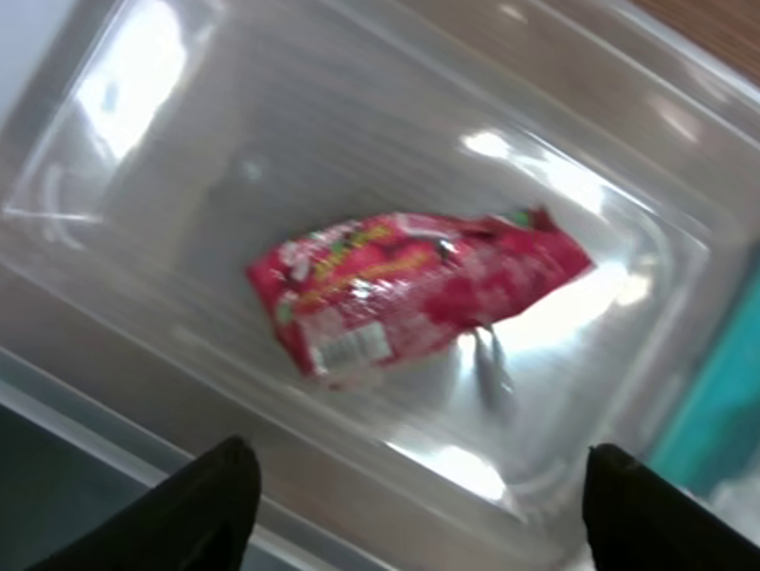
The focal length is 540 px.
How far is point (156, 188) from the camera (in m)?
0.246
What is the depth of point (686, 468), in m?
0.258
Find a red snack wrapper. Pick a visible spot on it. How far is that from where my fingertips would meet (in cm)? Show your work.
Where the fingertips would meet: at (417, 464), depth: about 9.5 cm
Red snack wrapper: at (390, 281), depth: about 22.6 cm
Forward = object depth - fingertip depth = 22.6 - 9.5 = 13.1 cm
Right of the fingertips: about -1.2 cm
Down from the fingertips: about -3.0 cm
Distance = sqrt(forward^2 + right^2 + down^2) = sqrt(13.1^2 + (-1.2)^2 + (-3.0)^2) = 13.5 cm
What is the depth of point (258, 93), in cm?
24.8
